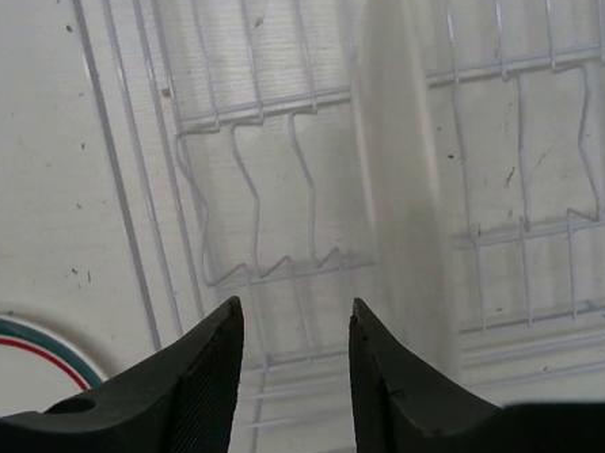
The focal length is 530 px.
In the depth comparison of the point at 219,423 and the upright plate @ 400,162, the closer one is the point at 219,423.
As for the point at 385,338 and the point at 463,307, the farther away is the point at 463,307.
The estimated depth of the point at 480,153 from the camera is 0.35 metres.
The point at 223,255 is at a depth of 0.36 metres.
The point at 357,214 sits 0.36 metres from the camera.
